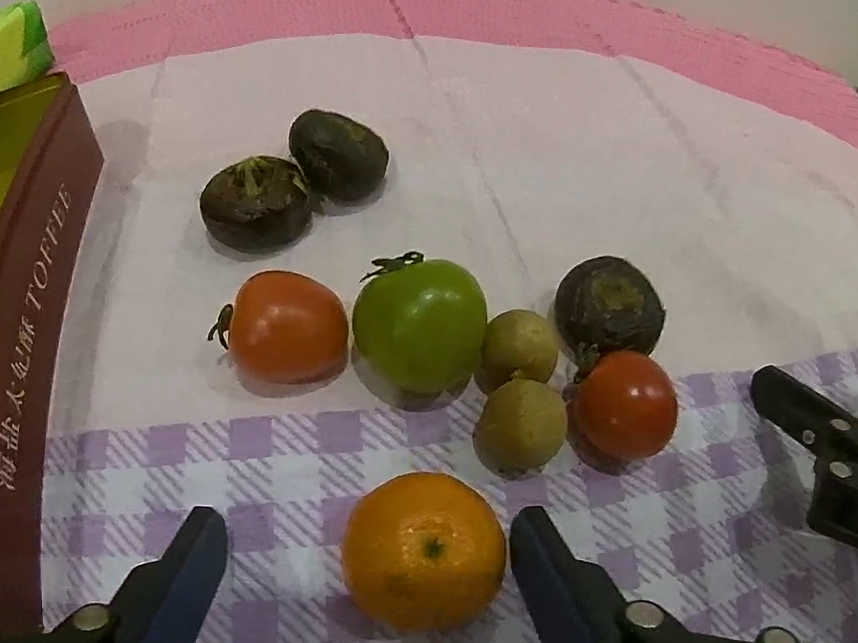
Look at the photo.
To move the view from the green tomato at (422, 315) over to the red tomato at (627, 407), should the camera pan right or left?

Right

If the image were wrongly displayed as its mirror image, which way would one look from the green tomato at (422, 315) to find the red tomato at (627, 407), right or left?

Left

